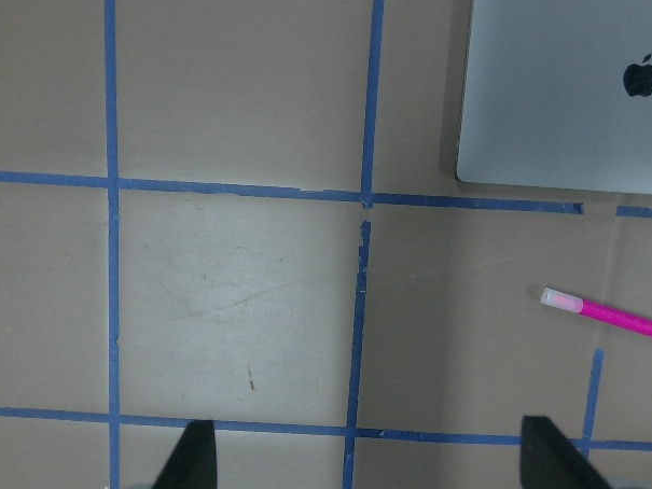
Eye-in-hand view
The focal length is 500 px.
Operator: Please report the distance between the lens and the spot at pixel <364, 67>. Report lengths in centimetres.
Robot: Estimated at 45.4 centimeters.
Operator: Distance of the spot at pixel <267, 112> from the lens? Report lengths in centimetres.
Robot: Close to 46.1 centimeters.
Operator: i need the depth for the pen
Report lengths in centimetres.
Robot: Depth: 47.7 centimeters.
